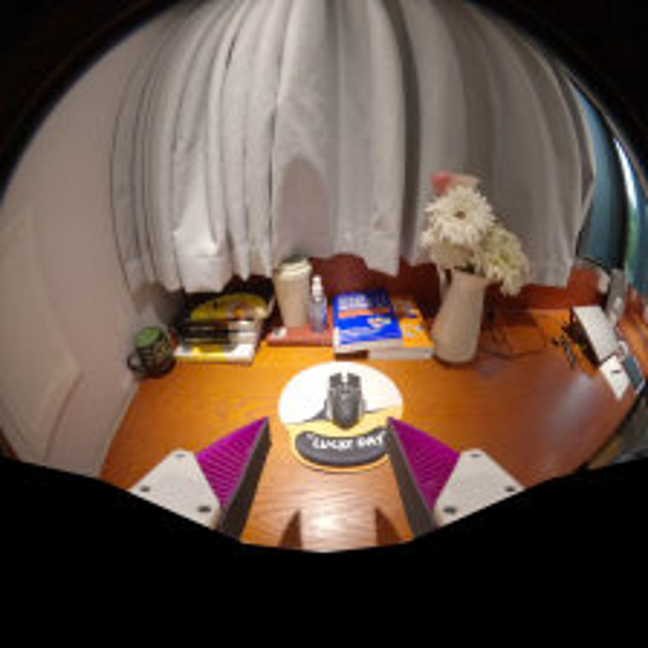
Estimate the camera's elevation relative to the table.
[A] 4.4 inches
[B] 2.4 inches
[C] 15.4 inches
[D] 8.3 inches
[C]

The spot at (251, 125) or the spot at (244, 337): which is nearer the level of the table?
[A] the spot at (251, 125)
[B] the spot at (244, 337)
[B]

